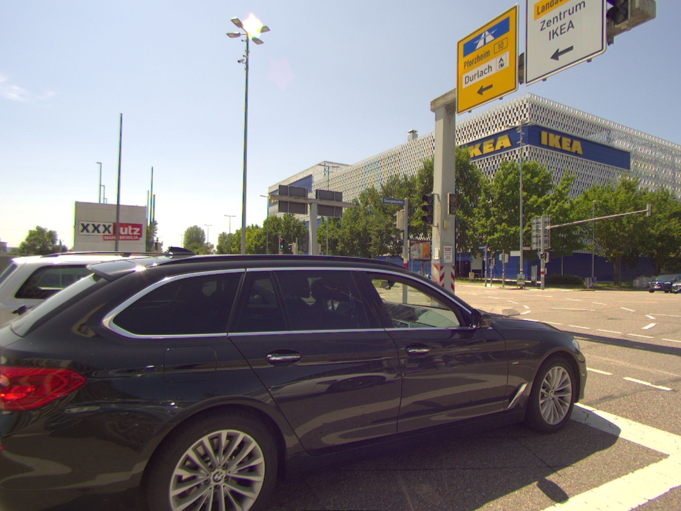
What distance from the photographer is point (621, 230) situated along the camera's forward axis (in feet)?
161

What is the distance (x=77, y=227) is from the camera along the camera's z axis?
32.3m

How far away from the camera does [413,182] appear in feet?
248

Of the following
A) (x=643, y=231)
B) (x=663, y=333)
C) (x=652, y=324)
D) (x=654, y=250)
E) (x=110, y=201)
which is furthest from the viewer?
(x=654, y=250)

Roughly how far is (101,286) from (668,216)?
67839 mm

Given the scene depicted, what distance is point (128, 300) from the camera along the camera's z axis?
222cm

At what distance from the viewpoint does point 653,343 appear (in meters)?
7.64

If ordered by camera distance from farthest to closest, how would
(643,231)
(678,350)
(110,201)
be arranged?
(643,231) → (110,201) → (678,350)

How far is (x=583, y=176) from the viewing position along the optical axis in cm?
7564

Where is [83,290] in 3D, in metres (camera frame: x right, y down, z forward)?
(-1.32, 0.17, 2.15)

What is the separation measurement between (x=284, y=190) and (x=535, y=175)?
41.4 meters

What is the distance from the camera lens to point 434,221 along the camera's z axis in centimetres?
1138

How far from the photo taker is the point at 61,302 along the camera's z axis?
2.04m

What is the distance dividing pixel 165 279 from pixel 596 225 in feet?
194

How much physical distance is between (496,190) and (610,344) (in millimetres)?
47509

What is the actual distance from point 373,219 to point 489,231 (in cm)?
2241

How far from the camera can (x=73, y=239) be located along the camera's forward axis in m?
32.2

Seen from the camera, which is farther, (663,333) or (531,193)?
(531,193)

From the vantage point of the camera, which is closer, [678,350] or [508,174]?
[678,350]

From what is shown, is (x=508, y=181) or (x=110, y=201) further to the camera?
(x=508, y=181)

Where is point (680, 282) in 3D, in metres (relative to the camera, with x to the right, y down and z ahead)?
(25.99, 2.03, 31.97)

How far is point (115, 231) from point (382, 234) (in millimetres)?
45856

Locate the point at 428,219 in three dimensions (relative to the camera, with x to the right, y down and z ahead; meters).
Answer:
(2.39, -0.92, 11.35)
